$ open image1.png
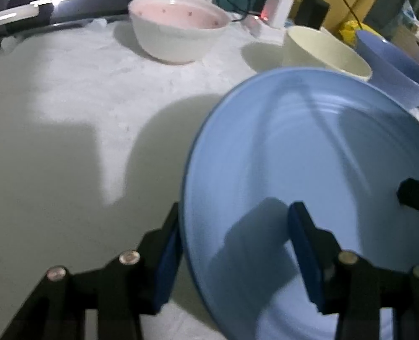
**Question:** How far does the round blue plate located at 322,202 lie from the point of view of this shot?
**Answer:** That's 138 millimetres.

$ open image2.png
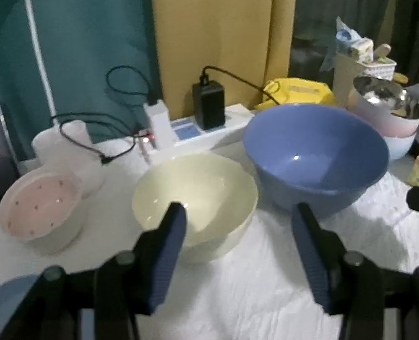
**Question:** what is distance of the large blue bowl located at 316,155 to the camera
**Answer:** That's 332 millimetres.

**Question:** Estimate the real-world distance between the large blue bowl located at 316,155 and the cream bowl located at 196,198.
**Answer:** It's about 171 millimetres.

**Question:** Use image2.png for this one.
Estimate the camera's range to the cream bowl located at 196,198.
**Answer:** It's about 302 millimetres away.

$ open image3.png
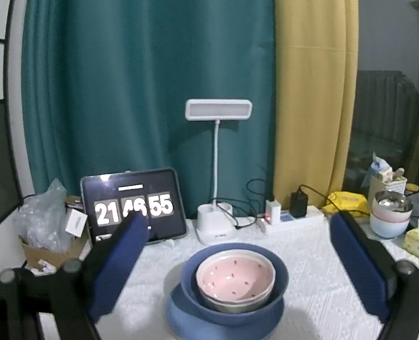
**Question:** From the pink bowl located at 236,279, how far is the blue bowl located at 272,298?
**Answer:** About 89 millimetres, straight-line.

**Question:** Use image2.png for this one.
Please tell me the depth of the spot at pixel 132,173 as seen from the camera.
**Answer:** The spot at pixel 132,173 sits about 365 millimetres away.

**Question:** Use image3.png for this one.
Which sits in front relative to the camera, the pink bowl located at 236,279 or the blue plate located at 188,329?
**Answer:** Should be the blue plate.

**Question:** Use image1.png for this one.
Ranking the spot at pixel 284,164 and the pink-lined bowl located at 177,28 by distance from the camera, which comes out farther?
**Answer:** The pink-lined bowl located at 177,28 is the farther one.

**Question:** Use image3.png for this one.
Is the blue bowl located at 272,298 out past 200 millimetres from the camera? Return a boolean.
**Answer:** true

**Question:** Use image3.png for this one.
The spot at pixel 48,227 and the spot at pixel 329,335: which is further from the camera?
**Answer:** The more distant is the spot at pixel 48,227.

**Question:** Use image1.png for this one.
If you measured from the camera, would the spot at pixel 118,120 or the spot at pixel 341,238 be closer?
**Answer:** That's the spot at pixel 341,238.

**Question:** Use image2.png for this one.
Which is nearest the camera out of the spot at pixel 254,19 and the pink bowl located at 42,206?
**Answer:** That would be the pink bowl located at 42,206.

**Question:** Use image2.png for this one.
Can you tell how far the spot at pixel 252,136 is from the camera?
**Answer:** The spot at pixel 252,136 sits about 281 millimetres away.

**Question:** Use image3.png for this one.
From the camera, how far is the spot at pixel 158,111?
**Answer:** 644 millimetres or so.

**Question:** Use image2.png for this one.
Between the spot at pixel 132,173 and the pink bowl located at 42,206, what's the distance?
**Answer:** approx 144 millimetres

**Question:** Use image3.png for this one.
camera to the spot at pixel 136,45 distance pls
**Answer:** 561 millimetres, roughly.

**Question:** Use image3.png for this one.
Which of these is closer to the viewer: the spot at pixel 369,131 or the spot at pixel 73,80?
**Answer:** The spot at pixel 73,80 is closest.

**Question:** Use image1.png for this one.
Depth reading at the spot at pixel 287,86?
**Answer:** Its depth is about 152 millimetres.

